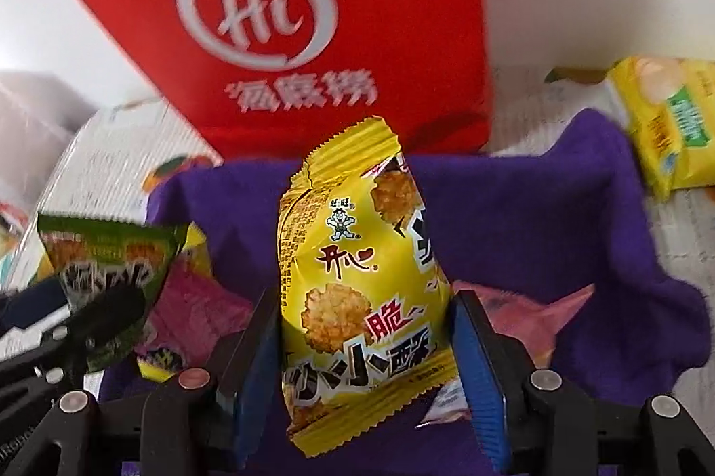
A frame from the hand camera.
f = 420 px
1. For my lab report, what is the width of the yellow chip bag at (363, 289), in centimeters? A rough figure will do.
5 cm
